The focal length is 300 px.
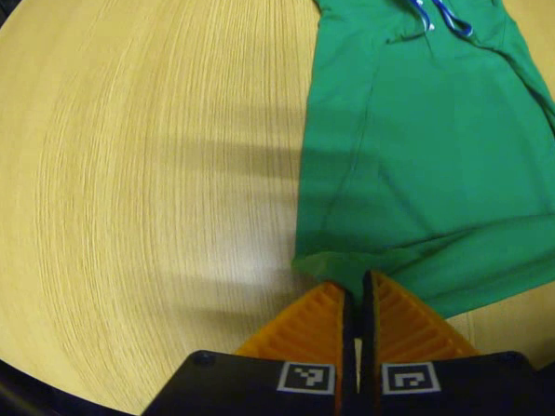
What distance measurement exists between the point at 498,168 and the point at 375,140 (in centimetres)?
10.7

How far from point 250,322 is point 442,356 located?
0.159m

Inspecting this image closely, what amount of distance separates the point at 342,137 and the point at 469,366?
0.621ft

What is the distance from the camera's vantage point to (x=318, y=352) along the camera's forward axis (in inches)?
3.41

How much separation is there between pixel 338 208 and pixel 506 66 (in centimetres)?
23.2

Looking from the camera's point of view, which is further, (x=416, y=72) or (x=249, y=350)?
(x=416, y=72)

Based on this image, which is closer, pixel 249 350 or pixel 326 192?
pixel 249 350

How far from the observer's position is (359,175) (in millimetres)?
204

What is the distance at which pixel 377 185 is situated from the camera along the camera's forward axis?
0.201m

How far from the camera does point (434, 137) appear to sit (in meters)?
0.201

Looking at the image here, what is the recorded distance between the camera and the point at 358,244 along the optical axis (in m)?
0.195

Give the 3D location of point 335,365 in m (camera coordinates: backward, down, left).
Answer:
(-0.079, 0.055, -0.013)

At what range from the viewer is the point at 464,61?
0.204 metres

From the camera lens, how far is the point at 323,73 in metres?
0.222

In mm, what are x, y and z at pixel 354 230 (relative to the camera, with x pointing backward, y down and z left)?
(-198, 18, -51)

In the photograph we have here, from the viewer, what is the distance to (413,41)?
212 mm

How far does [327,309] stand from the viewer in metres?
0.112

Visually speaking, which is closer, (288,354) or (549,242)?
(288,354)

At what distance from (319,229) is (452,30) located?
0.249m

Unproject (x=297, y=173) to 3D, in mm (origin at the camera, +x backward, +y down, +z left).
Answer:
(-216, -28, -14)

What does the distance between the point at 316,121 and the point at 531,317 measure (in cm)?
26.5
